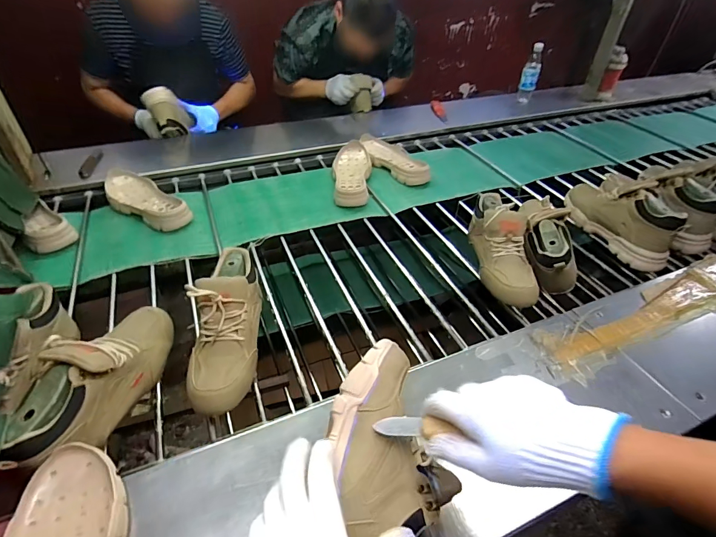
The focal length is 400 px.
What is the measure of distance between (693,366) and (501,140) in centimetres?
96.2

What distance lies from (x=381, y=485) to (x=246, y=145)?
4.706 feet

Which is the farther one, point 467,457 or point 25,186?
point 25,186

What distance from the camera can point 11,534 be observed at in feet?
1.33

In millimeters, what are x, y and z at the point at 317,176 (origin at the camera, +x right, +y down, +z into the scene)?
(-111, -254, 1090)

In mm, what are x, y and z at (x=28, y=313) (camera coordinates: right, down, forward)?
(-475, 64, 571)

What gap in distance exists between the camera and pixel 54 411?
1.539ft

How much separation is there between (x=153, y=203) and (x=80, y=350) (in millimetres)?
539

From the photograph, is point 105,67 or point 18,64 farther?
point 18,64

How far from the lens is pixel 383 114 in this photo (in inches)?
60.92

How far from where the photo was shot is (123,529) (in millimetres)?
423

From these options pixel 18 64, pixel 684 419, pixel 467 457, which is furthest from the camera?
pixel 18 64

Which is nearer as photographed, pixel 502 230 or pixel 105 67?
pixel 502 230

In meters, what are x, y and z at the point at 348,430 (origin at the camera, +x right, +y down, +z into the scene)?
(-0.010, 0.177, 0.434)

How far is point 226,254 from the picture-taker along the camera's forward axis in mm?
688

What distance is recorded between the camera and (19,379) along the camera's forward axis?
52.4 centimetres

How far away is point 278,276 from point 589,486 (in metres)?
1.06

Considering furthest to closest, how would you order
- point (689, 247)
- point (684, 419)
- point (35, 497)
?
point (689, 247) → point (684, 419) → point (35, 497)

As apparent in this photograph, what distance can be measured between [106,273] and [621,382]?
3.064ft

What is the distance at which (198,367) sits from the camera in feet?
1.88

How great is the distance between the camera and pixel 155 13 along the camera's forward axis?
1176 mm

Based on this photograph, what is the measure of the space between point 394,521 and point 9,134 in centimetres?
114.5

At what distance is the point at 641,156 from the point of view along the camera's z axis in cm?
128.4
